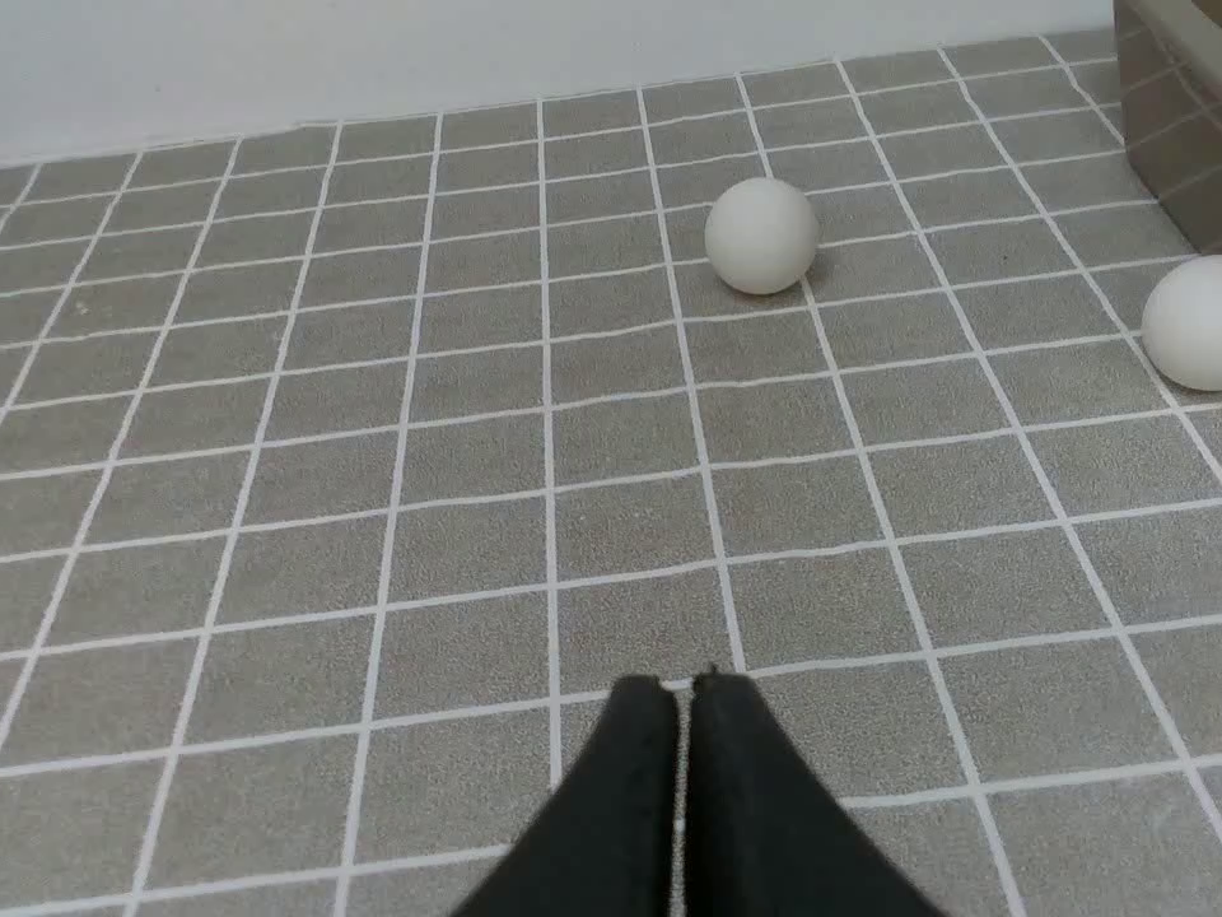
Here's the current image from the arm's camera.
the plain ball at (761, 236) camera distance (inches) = 15.4
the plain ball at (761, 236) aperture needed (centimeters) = 4.0
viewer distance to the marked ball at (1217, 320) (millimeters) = 330
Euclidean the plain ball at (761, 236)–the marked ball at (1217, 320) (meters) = 0.143
